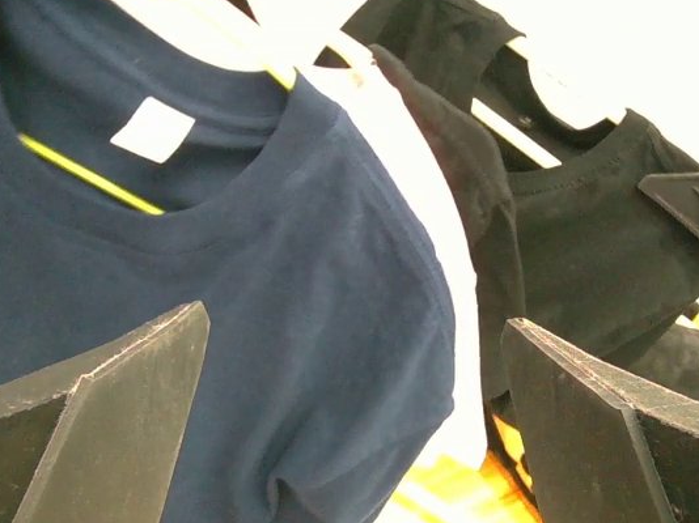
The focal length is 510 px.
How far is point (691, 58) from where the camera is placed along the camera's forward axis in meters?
0.775

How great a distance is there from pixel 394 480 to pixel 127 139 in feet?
0.745

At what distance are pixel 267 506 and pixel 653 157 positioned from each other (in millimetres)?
368

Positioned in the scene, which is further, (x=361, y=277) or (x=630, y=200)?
(x=630, y=200)

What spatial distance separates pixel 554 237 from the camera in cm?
40.4

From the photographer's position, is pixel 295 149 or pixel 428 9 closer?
pixel 295 149

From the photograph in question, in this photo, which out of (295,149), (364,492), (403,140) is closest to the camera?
(295,149)

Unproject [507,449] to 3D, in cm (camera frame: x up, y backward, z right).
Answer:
(-27.1, -73.4, 22.8)

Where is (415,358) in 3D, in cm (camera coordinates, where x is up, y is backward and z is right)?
(-5.0, -26.5, 3.4)

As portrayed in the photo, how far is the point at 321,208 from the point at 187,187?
0.239 feet

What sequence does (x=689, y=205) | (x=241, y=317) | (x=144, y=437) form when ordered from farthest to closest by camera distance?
1. (x=689, y=205)
2. (x=241, y=317)
3. (x=144, y=437)

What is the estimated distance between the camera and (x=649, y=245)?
1.314ft

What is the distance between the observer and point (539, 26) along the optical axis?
826 mm

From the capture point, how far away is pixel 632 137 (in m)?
0.383

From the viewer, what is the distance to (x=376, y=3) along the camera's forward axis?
15.85 inches

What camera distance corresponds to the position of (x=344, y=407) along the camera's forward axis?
10.59 inches

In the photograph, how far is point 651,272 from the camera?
1.317 ft

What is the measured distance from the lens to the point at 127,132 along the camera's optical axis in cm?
24.2

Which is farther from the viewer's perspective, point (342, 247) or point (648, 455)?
point (342, 247)

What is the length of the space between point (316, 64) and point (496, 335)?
250 millimetres

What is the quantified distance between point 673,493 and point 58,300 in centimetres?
28.2

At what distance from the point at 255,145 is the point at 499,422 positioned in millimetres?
635

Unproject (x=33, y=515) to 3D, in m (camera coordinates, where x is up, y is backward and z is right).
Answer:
(-0.036, -0.072, -0.044)
